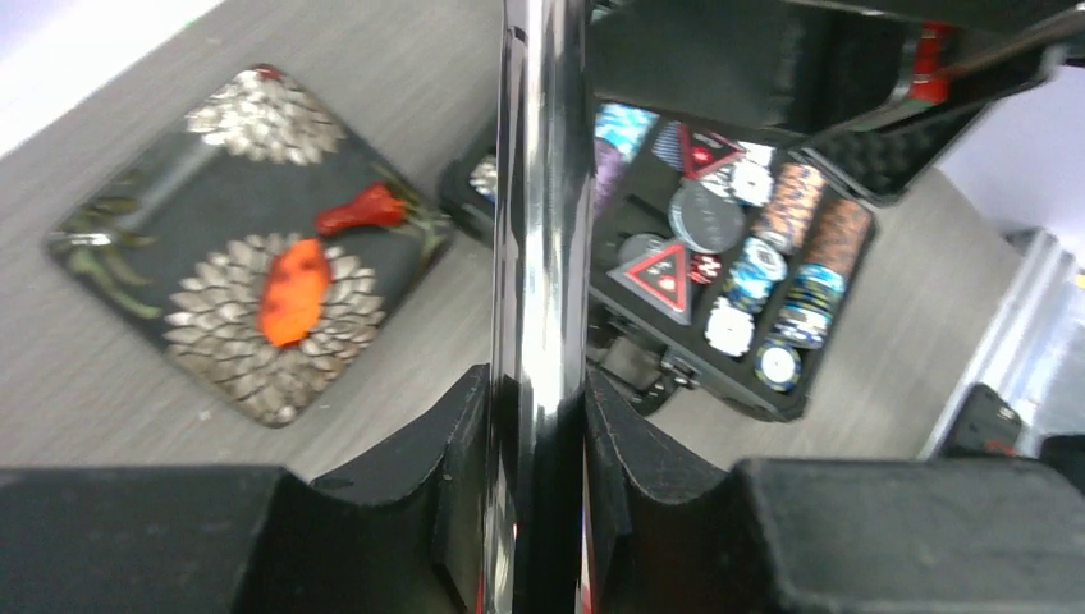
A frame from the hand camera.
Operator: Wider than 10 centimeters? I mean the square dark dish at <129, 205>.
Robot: Yes
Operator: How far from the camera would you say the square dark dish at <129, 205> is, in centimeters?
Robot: Approximately 35.9 centimeters
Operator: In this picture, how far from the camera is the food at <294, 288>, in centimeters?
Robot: Approximately 37.1 centimeters
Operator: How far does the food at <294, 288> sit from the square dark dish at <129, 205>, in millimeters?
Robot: Approximately 118 millimeters
